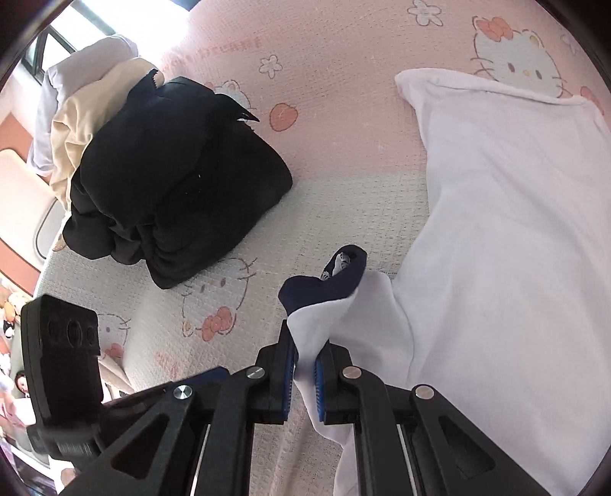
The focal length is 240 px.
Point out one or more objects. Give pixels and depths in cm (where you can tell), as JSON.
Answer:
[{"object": "white T-shirt", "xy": [508, 237]}, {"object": "crumpled black garment", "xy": [172, 183], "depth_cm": 18.3}, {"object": "bed cover", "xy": [344, 160], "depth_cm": 27.4}, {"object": "dark navy collar", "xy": [325, 286]}]

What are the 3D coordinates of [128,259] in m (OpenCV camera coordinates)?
(-0.224, -0.004, 0.237)

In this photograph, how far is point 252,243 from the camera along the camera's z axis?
278mm

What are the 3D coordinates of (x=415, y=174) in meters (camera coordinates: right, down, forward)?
(0.111, -0.087, 0.204)

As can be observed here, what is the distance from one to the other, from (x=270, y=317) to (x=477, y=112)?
1.086 feet

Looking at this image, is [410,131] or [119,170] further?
[410,131]

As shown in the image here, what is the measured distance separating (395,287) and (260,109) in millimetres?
454

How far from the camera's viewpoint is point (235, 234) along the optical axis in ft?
0.916

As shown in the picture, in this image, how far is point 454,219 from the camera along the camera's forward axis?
0.148m

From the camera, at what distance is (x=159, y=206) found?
18.3 centimetres

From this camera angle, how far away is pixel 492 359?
95mm

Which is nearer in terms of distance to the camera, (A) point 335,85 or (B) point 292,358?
(B) point 292,358

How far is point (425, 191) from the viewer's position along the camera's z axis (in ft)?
0.619

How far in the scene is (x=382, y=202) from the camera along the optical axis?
0.688ft

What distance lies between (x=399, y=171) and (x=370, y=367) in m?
0.192

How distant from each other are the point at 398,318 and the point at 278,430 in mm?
121

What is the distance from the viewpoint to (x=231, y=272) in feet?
0.889

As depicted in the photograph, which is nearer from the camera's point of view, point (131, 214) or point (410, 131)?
point (131, 214)
